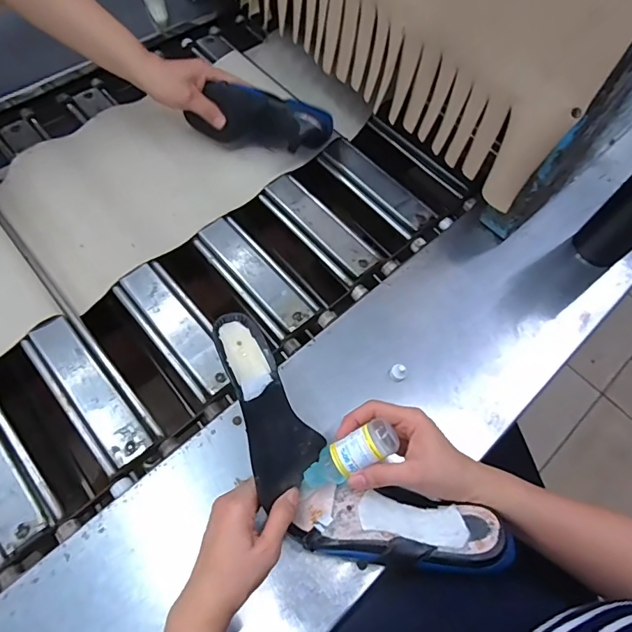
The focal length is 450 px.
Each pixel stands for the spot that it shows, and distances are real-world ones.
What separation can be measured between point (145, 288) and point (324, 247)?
26.4cm

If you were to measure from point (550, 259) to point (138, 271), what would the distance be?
0.61m

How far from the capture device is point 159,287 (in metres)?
0.63

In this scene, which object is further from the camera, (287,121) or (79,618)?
(287,121)

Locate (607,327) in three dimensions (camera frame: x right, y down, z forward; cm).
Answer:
(96.7, 3.8, 149.3)

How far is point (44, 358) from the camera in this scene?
57.7cm

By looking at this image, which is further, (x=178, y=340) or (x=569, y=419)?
(x=569, y=419)

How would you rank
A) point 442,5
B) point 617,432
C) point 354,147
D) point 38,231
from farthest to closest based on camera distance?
point 617,432 → point 354,147 → point 38,231 → point 442,5

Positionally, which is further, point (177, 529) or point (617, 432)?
point (617, 432)

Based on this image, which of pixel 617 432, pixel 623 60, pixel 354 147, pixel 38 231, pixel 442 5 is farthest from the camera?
pixel 617 432

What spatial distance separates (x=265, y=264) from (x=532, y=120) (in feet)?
1.27

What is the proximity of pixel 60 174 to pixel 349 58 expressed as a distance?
0.48 meters

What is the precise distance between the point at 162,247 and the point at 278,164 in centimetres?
23.0

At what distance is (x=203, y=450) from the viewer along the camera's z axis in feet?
1.66

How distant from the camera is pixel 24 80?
807 mm

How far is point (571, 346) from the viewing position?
597 mm

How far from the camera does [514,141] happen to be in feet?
1.78

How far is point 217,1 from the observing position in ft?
3.08

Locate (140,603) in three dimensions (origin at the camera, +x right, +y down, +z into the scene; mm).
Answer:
(-172, 282, 441)

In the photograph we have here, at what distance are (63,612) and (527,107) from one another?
714 millimetres

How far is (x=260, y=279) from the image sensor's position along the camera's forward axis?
650 millimetres

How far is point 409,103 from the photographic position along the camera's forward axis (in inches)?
24.81

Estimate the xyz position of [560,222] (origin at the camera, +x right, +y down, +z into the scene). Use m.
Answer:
(0.385, -0.147, 0.708)
